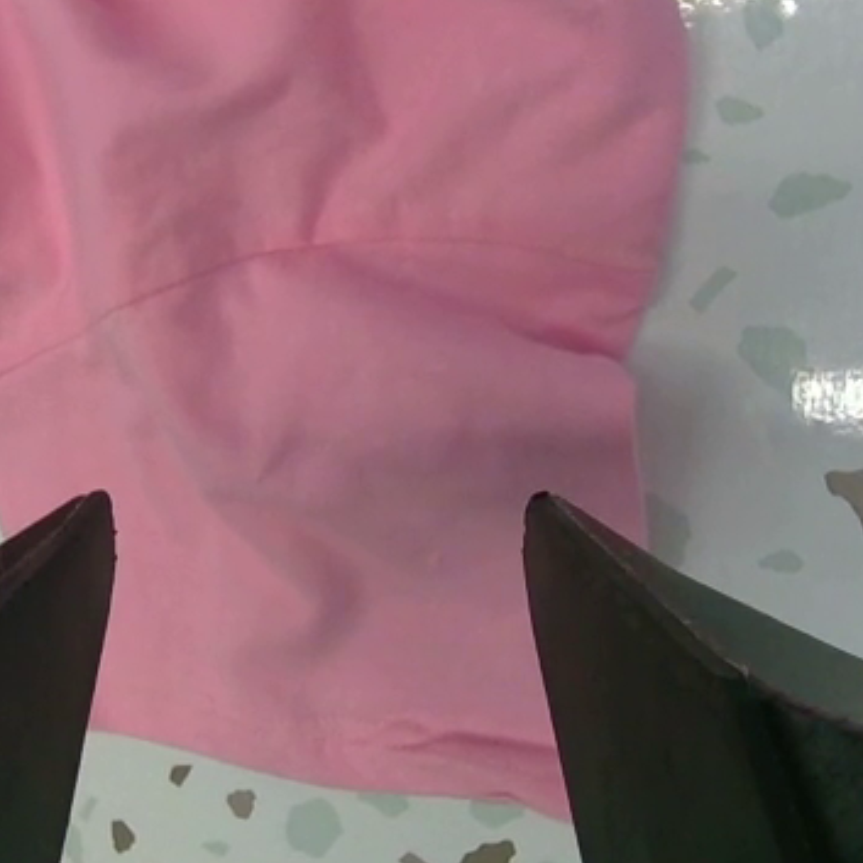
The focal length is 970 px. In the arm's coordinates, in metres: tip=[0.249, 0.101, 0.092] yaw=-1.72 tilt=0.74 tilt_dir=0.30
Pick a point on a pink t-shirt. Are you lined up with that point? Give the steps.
Pink t-shirt: at (226, 143)
Going straight down, the gripper lands at: (451, 408)
Error right in the picture ≈ -0.050 m
Error up in the picture ≈ 0.060 m
Picture right, in the arm's axes = (cos(yaw), sin(yaw)) = (cos(-1.72), sin(-1.72)) = (-0.149, -0.989)
Picture up, in the arm's axes = (-sin(yaw), cos(yaw)) = (0.989, -0.149)
Move = error right · picture right + error up · picture up = -0.050 · (-0.149, -0.989) + 0.060 · (0.989, -0.149) = (0.067, 0.041) m
New position = tip + move = (0.249, 0.101) + (0.067, 0.041) = (0.316, 0.142) m
Distance to move = √(0.067² + 0.041²) = 0.079 m
Lined up (within 0.02 m)? 0.079 ≥ 0.02, so no
